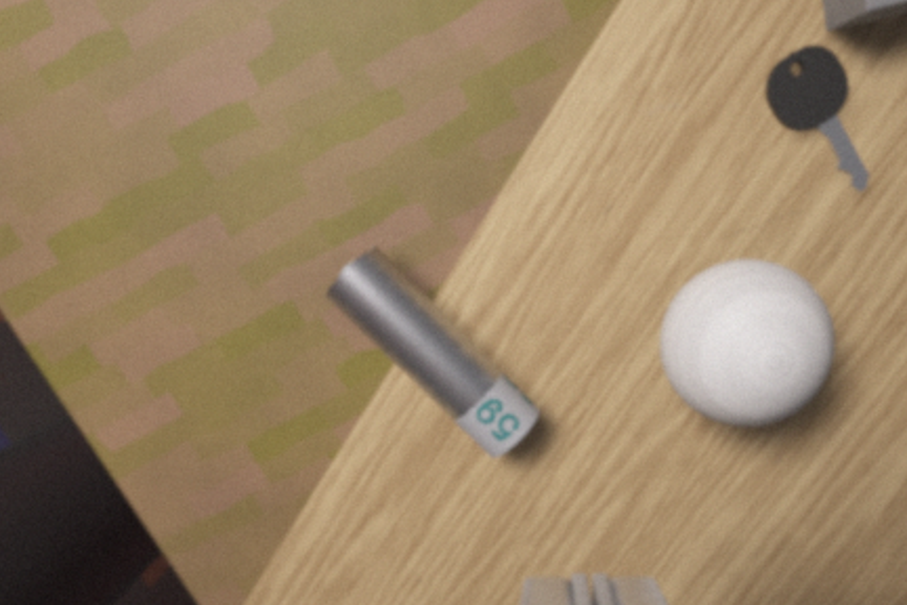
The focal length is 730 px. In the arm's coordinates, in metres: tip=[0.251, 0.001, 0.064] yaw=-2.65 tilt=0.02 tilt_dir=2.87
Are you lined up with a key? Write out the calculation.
Key: at (815, 103)
Spot straight below the gripper: (544, 375)
Error right in the image ~ 0.078 m
Error up in the image ~ 0.082 m
Image right, in the arm's axes = (cos(yaw), sin(yaw)) = (cos(-2.65), sin(-2.65)) = (-0.882, -0.472)
Image up, in the arm's axes = (-sin(yaw), cos(yaw)) = (0.472, -0.882)
Move = error right * image right + error up * image up = 0.078 * (-0.882, -0.472) + 0.082 * (0.472, -0.882) = (-0.030, -0.109) m
New position = tip + move = (0.251, 0.001) + (-0.030, -0.109) = (0.221, -0.108) m
Distance to move = sqrt((-0.030)**2 + (-0.109)**2) = 0.113 m
Lined up (within 0.02 m)? 0.113 >= 0.02, so no
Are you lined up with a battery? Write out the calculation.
Battery: at (433, 351)
Spot straight below the gripper: (544, 375)
Error right in the image ~ -0.033 m
Error up in the image ~ 0.013 m
Image right, in the arm's axes = (cos(yaw), sin(yaw)) = (cos(-2.65), sin(-2.65)) = (-0.882, -0.472)
Image up, in the arm's axes = (-sin(yaw), cos(yaw)) = (0.472, -0.882)
Move = error right * image right + error up * image up = -0.033 * (-0.882, -0.472) + 0.013 * (0.472, -0.882) = (0.035, 0.004) m
New position = tip + move = (0.251, 0.001) + (0.035, 0.004) = (0.286, 0.005) m
Distance to move = sqrt(0.035**2 + 0.004**2) = 0.035 m
Lined up (within 0.02 m)? 0.035 >= 0.02, so no
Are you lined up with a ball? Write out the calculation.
Ball: at (746, 343)
Spot straight below the gripper: (544, 375)
Error right in the image ~ 0.049 m
Error up in the image ~ 0.020 m
Image right, in the arm's axes = (cos(yaw), sin(yaw)) = (cos(-2.65), sin(-2.65)) = (-0.882, -0.472)
Image up, in the arm's axes = (-sin(yaw), cos(yaw)) = (0.472, -0.882)
Move = error right * image right + error up * image up = 0.049 * (-0.882, -0.472) + 0.020 * (0.472, -0.882) = (-0.034, -0.041) m
New position = tip + move = (0.251, 0.001) + (-0.034, -0.041) = (0.217, -0.040) m
Distance to move = sqrt((-0.034)**2 + (-0.041)**2) = 0.053 m
Lined up (within 0.02 m)? 0.053 >= 0.02, so no
